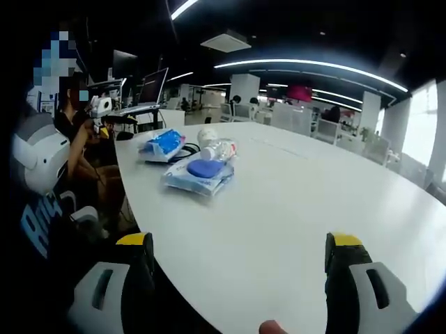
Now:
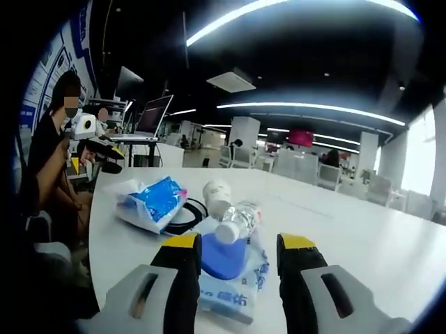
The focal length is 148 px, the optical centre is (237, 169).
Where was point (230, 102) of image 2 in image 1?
[227, 61]
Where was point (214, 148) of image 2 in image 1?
[215, 107]
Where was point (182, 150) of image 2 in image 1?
[183, 112]
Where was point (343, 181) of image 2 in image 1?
[343, 137]
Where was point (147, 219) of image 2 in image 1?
[160, 154]
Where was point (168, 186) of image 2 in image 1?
[172, 135]
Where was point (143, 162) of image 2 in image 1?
[147, 129]
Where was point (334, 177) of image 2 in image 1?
[333, 132]
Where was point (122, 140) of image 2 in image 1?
[129, 112]
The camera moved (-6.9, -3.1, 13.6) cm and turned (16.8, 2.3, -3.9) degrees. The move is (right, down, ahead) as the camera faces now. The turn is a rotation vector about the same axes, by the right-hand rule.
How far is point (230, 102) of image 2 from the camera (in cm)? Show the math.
In image 1: (227, 61)
Lens distortion: too large to triangulate
Estimated depth ~ 455.7 cm
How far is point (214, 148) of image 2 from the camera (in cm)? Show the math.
In image 1: (215, 107)
Lens distortion: too large to triangulate
Estimated depth ~ 502.5 cm
